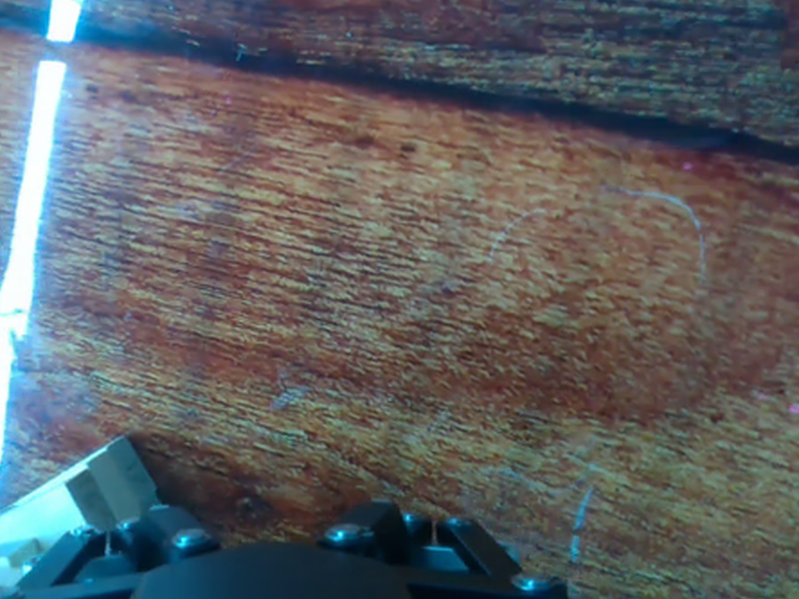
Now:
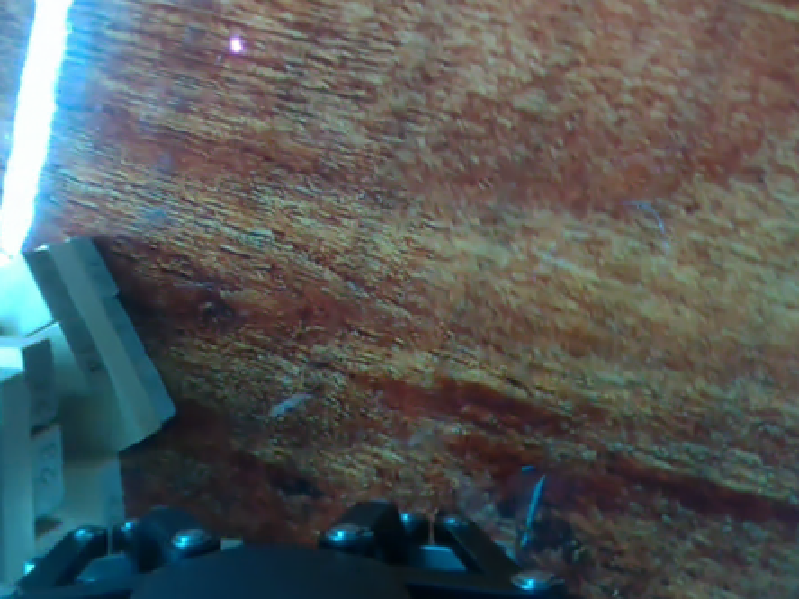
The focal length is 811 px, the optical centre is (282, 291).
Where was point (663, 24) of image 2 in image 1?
[677, 248]
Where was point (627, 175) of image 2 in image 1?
[650, 386]
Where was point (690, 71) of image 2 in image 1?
[706, 291]
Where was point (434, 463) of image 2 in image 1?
out of view
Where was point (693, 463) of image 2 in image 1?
out of view
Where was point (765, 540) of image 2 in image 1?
out of view
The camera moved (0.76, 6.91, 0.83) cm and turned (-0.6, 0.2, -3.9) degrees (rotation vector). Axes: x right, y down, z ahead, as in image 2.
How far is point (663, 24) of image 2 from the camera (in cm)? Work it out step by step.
Same point in image 1: (677, 248)
Lens distortion: small
With the camera's turn undone = (677, 248) rotated by (0.6, -0.2, 3.9) degrees = (676, 266)
Disparity in y = 266 - 24 = 242 px
Pixels from centre = 266 - 291 = -25 px
Depth = (focal length * move down - pixels from centre * move ahead) / disparity = (811 * 6.91 - (-25) * 0.83) / 242 = (5604.01 - (-20.75)) / 242 = 5624.76 / 242 = 23.2 cm
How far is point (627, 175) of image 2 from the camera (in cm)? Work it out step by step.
Same point in image 1: (650, 386)
Lens distortion: small
With the camera's turn undone = (650, 386) rotated by (0.6, -0.2, 3.9) degrees = (639, 402)
Disparity in y = 402 - 175 = 227 px
Pixels from centre = 402 - 291 = 111 px
Depth = (focal length * move down - pixels from centre * move ahead) / disparity = (811 * 6.91 - 111 * 0.83) / 227 = (5604.01 - 92.13) / 227 = 5511.88 / 227 = 24.3 cm
